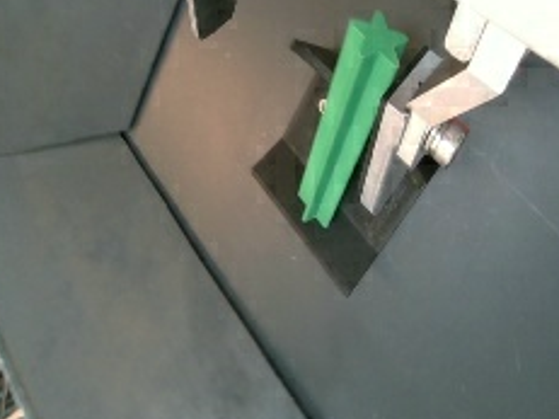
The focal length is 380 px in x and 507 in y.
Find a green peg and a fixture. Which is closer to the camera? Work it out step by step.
Green peg: pixel (347, 122), depth ≈ 25.0 cm
Fixture: pixel (330, 231), depth ≈ 33.3 cm
Compare the depths: 25.0 < 33.3
Closer to the camera: green peg
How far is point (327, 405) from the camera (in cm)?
37.4
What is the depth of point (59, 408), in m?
0.374
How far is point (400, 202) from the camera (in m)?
0.315
